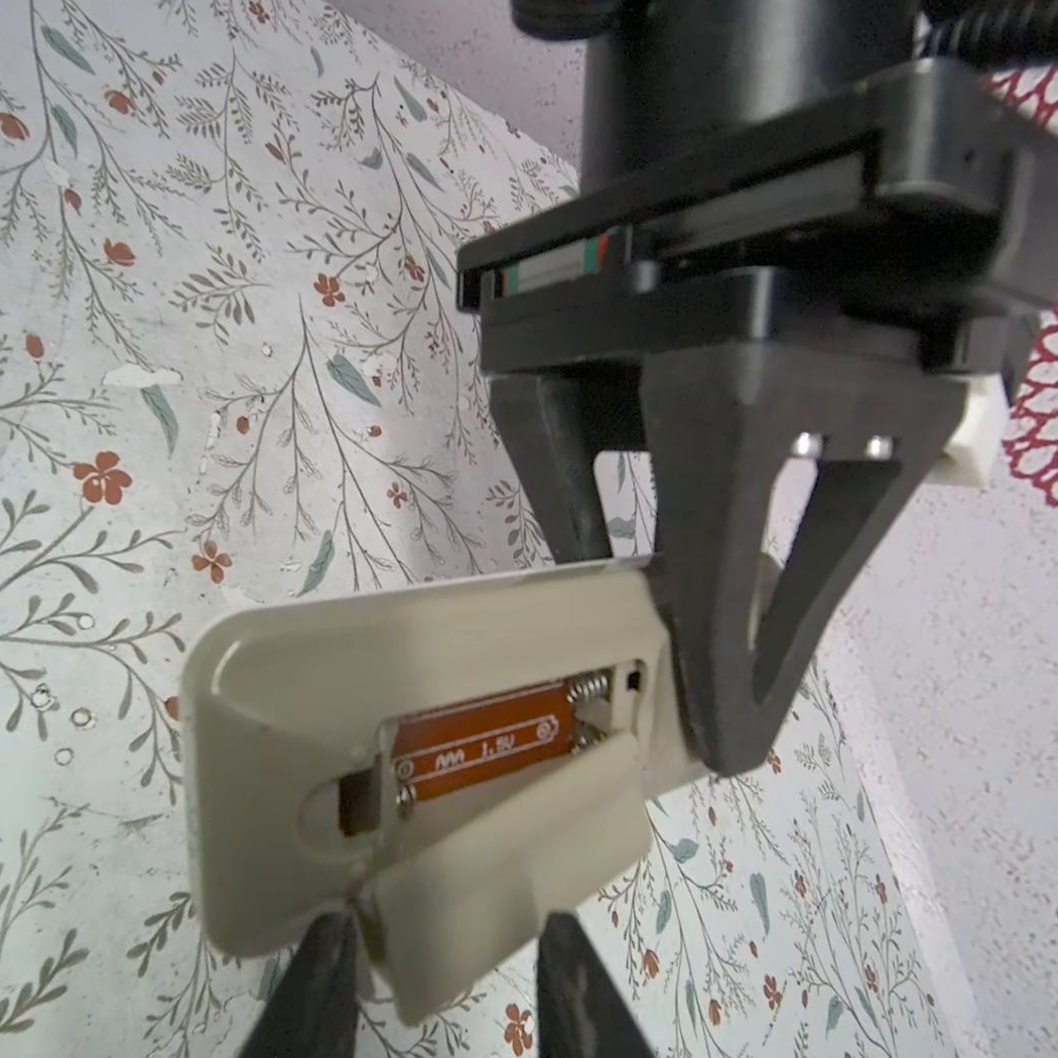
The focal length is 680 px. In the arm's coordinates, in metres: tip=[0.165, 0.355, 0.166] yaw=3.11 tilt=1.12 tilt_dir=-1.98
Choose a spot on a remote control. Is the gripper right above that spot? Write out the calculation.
Remote control: at (284, 711)
Going straight down, the gripper lands at: (406, 954)
Offset right in the picture ≈ -0.029 m
Offset up in the picture ≈ 0.026 m
Picture right, in the arm's axes = (cos(yaw), sin(yaw)) = (cos(3.11), sin(3.11)) = (-1.000, 0.032)
Picture up, in the arm's axes = (-sin(yaw), cos(yaw)) = (-0.032, -1.000)
Move = offset right × picture right + offset up × picture up = -0.029 × (-1.000, 0.032) + 0.026 × (-0.032, -1.000) = (0.028, -0.027) m
Target = tip + move = (0.165, 0.355) + (0.028, -0.027) = (0.193, 0.328) m
Length of the move = √(0.028² + (-0.027)²) = 0.039 m
Lined up (within 0.02 m)? 0.039 ≥ 0.02, so no
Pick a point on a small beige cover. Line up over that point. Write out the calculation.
Small beige cover: at (483, 898)
Going straight down, the gripper lands at: (406, 954)
Offset right in the picture ≈ 0.012 m
Offset up in the picture ≈ 0.007 m
Picture right, in the arm's axes = (cos(yaw), sin(yaw)) = (cos(3.11), sin(3.11)) = (-1.000, 0.032)
Picture up, in the arm's axes = (-sin(yaw), cos(yaw)) = (-0.032, -1.000)
Move = offset right × picture right + offset up × picture up = 0.012 × (-1.000, 0.032) + 0.007 × (-0.032, -1.000) = (-0.012, -0.007) m
Target = tip + move = (0.165, 0.355) + (-0.012, -0.007) = (0.153, 0.348) m
Length of the move = √((-0.012)² + (-0.007)²) = 0.014 m
Lined up before the move (within 0.02 m)? 0.014 < 0.02, so yes
